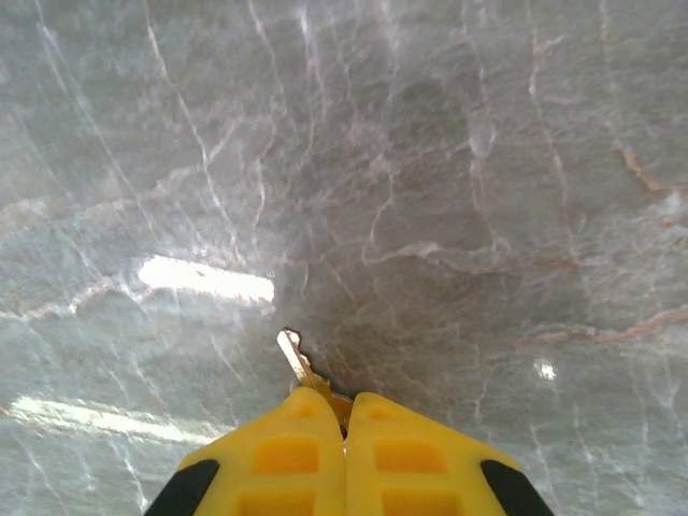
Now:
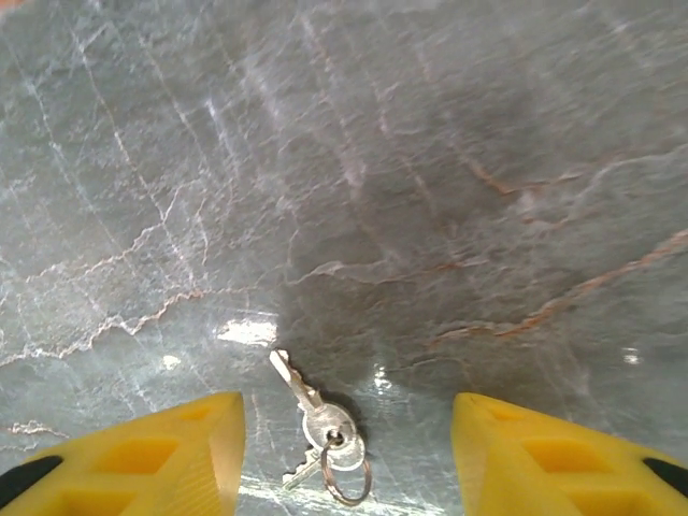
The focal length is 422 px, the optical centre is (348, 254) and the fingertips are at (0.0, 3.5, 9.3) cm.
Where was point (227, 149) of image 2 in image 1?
[316, 82]
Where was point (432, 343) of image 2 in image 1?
[522, 344]
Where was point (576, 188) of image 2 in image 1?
out of view
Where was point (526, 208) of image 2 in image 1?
[669, 209]
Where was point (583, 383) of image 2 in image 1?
[670, 396]
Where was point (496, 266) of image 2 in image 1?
[616, 269]
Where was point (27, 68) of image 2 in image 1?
out of view
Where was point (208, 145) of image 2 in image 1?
[289, 72]
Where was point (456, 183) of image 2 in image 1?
[600, 170]
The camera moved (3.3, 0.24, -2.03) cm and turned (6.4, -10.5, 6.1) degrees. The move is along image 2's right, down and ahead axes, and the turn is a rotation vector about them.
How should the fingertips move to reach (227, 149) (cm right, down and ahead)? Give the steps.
Match in image 1: (316, 82)
Lens distortion: small
With the camera's turn undone = (316, 82) rotated by (-6.4, 10.5, -6.1) degrees = (378, 135)
Parallax in x = 378 − 227 = 151 px
Pixels from centre = 378 − 348 = 30 px
Depth = (focal length × move right − pixels from centre × move ahead) / parallax = (422 × 3.3 − 30 × (-2.03)) / 151 = (1392.6 − (-60.9)) / 151 = 1453.5 / 151 = 9.6 cm
Right of the camera = (x − centre x) × depth / focal length = (227 − 348) × 9.6 / 422 = -2.8 cm
Down from the camera = (y − centre y) × depth / focal length = (149 − 254) × 9.6 / 422 = -2.4 cm
Offset = (right, down, depth) − fingertips = (-2.8, -2.4, 9.6) − (0.0, 3.5, 9.3) = (-2.8, -5.9, 0.3) cm
Between the fingers? no
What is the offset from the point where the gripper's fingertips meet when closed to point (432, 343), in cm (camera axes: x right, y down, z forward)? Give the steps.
Match in image 1: (522, 344)
Lens distortion: small
With the camera's turn undone = (522, 344) rotated by (-6.4, 10.5, -6.1) degrees = (641, 381)
Parallax in x = 641 − 432 = 209 px
Pixels from centre = 641 − 348 = 293 px
Depth = (focal length × move right − pixels from centre × move ahead) / parallax = (422 × 3.3 − 293 × (-2.03)) / 209 = (1392.6 − (-594.79)) / 209 = 1987.39 / 209 = 9.5 cm
Right of the camera = (x − centre x) × depth / focal length = (432 − 348) × 9.5 / 422 = 1.9 cm
Down from the camera = (y − centre y) × depth / focal length = (343 − 254) × 9.5 / 422 = 2.0 cm
Offset = (right, down, depth) − fingertips = (1.9, 2.0, 9.5) − (0.0, 3.5, 9.3) = (1.9, -1.5, 0.2) cm
Between the fingers? maybe
